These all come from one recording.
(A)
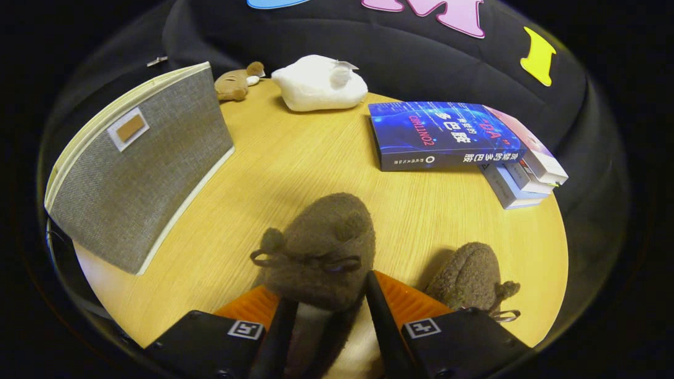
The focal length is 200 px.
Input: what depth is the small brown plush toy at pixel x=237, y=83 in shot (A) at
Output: Approximately 409 millimetres
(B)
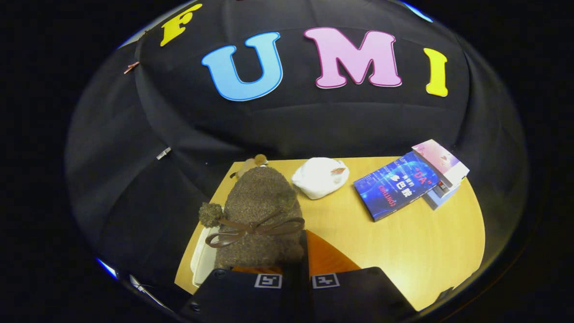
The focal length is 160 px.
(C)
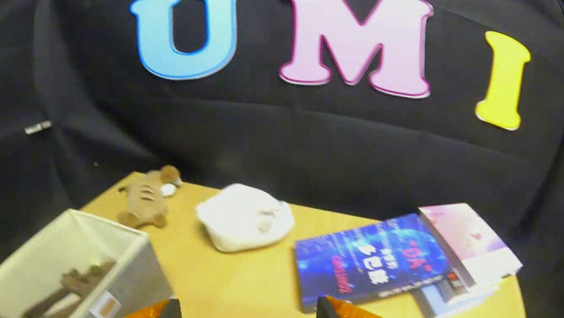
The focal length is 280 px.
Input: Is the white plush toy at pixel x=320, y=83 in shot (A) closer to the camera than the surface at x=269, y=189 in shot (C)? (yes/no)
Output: Yes
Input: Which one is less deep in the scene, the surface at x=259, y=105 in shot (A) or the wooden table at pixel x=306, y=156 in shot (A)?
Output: The wooden table at pixel x=306, y=156 in shot (A)
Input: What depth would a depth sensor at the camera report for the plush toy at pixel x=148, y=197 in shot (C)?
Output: Approximately 613 millimetres
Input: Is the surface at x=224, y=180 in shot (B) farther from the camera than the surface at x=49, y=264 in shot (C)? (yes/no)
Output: Yes
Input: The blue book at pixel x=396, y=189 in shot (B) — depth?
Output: Approximately 398 millimetres
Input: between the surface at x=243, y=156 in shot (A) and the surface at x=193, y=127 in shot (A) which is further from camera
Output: The surface at x=243, y=156 in shot (A)
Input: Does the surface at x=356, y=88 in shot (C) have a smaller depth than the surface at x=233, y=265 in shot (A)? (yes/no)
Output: No
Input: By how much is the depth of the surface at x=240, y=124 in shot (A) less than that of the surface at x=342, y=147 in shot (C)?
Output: 330 millimetres
